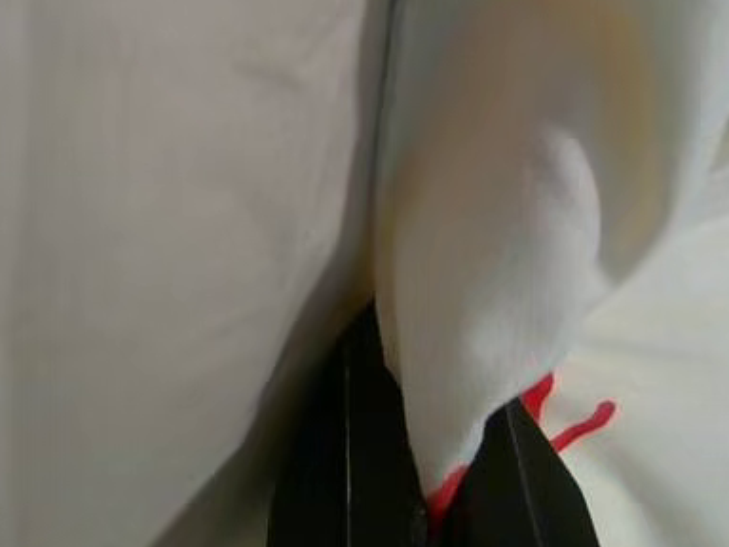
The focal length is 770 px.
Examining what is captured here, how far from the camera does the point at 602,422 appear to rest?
11.5cm

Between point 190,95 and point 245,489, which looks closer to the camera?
point 190,95

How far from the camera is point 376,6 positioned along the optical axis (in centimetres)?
7.1

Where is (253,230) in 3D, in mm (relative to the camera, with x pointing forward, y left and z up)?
(72, 10, 4)

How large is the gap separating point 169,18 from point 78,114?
0.42 inches

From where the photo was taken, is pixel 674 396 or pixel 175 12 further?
pixel 674 396

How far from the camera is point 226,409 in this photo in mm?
78

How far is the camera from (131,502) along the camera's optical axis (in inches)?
2.93

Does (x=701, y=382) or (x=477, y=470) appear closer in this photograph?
(x=477, y=470)

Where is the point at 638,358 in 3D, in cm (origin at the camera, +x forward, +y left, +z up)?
(11.8, -4.1, -1.3)

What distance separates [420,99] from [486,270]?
0.059ft

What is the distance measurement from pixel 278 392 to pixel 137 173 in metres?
0.031

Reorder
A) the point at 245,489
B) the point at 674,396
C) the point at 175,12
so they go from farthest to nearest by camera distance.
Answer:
the point at 674,396 → the point at 245,489 → the point at 175,12

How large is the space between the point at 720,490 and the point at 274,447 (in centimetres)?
8.2

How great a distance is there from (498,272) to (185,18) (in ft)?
0.114

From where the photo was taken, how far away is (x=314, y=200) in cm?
7.5

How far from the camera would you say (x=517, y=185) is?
7.0cm

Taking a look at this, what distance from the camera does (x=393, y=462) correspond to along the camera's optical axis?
0.072 m

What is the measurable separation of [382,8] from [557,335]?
1.37 inches

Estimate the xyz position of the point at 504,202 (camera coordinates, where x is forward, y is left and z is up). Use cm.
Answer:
(7.0, -1.3, 0.6)

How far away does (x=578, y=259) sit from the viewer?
7.2 centimetres

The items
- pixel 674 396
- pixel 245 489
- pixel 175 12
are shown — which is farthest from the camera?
pixel 674 396

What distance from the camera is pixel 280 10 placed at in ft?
0.213
